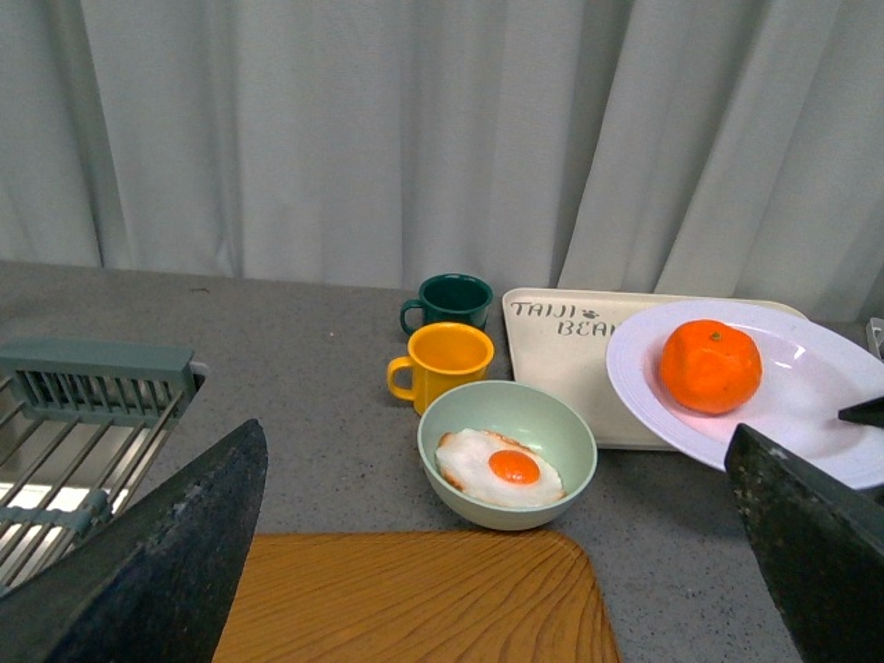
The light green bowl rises 0.055m from the table.
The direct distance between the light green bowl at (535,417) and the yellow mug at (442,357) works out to 0.105m.
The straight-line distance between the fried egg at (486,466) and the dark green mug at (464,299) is 0.220m.
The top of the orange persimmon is 0.117m above the table.
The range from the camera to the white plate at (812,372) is 0.459m.
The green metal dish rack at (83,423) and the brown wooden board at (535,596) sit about 0.501m from each other.
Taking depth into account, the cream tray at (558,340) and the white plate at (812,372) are 0.246m apart.
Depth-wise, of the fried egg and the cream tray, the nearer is the fried egg.
